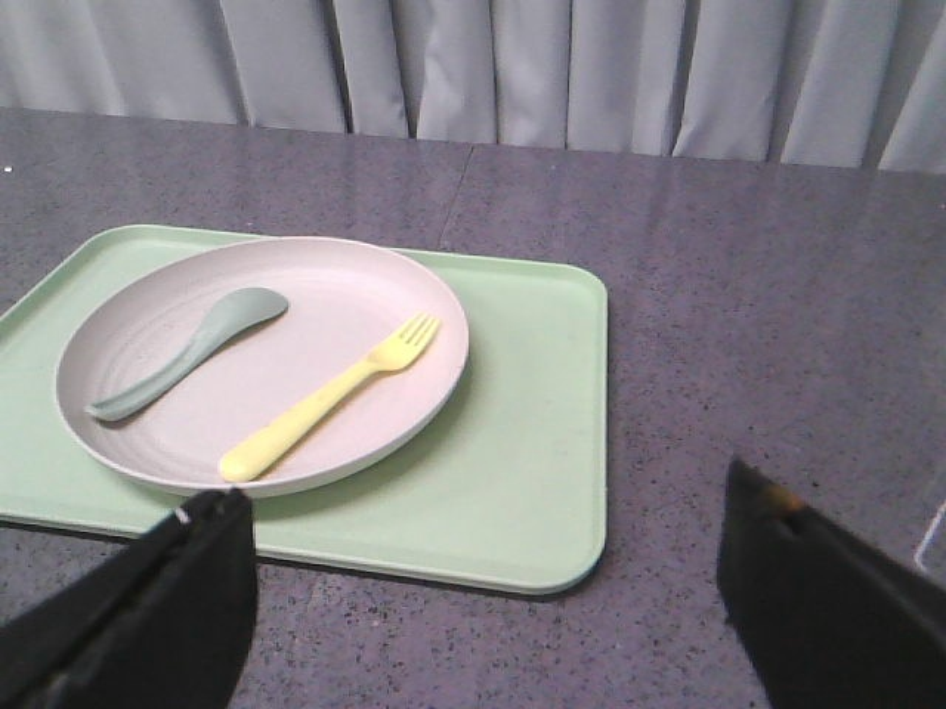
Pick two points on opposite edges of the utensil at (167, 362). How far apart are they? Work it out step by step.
True size ≈ 13.3 cm
Edge pixels: (92, 414), (273, 291)
Size in pixels = √((273 - 92)² + (414 - 291)²) = 219 px
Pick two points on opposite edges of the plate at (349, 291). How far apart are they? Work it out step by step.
True size ≈ 21.7 cm
Edge pixels: (62, 418), (464, 318)
Size in pixels = √((464 - 62)² + (418 - 318)²) = 414 px
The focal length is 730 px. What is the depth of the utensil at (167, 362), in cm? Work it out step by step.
Distance from the camera = focal length × true size / size in pixels = 730 × 13.3 / 219 = 44.3 cm
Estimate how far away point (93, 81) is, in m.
0.76
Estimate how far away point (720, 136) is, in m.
0.69
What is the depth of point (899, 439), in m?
0.40
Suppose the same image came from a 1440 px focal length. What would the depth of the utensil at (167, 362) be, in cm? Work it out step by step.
Distance from the camera = focal length × true size / size in pixels = 1440 × 13.3 / 219 = 87.5 cm
